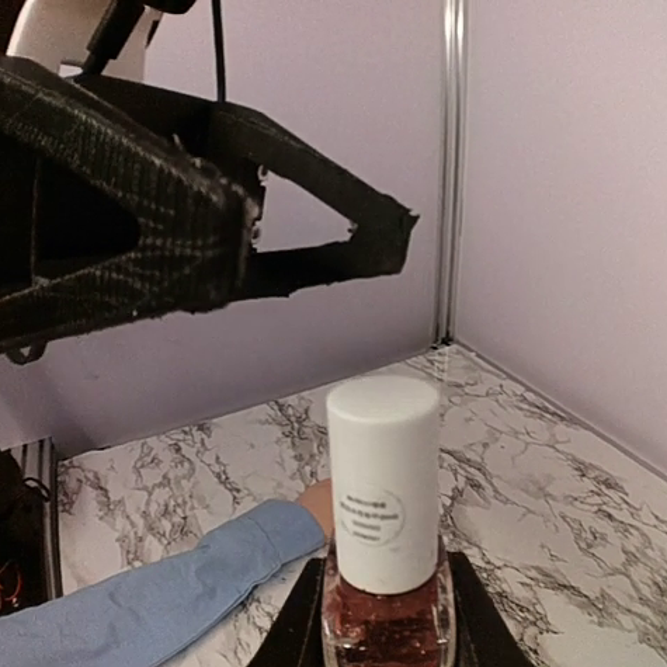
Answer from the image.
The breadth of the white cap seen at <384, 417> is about 1.5 centimeters.
